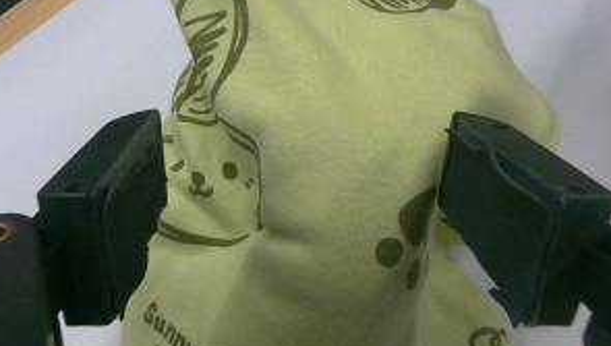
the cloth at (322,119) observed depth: 0.11m.
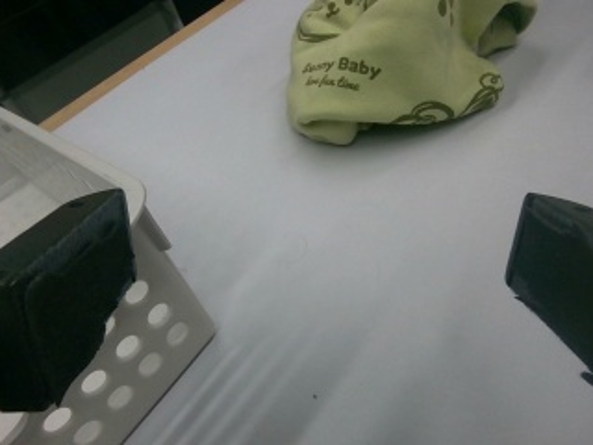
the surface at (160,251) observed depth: 0.14m.
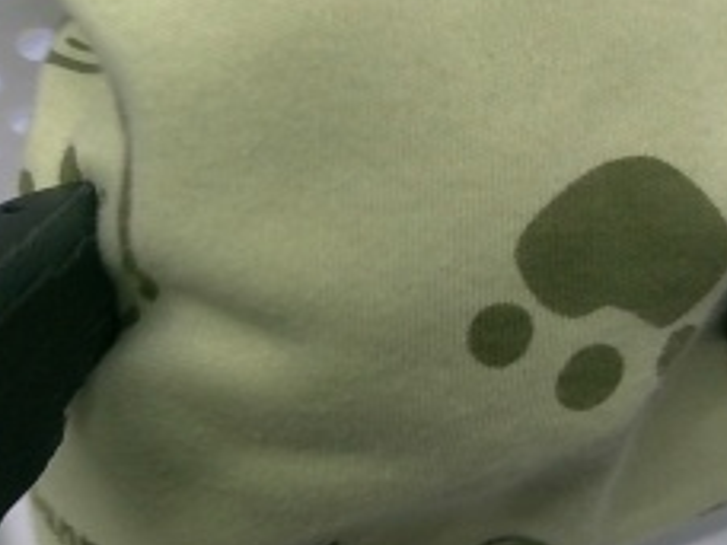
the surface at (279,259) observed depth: 0.07m.
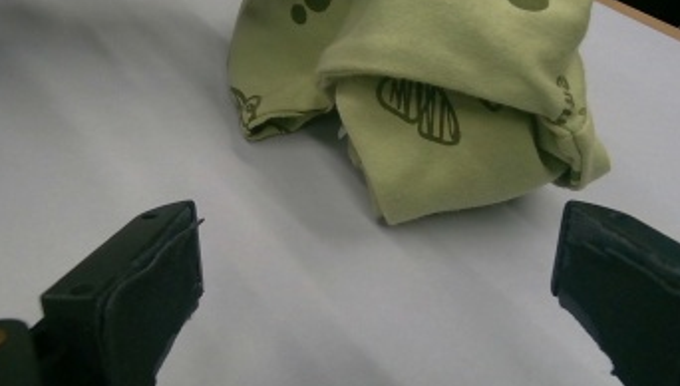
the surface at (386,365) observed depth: 0.13m.
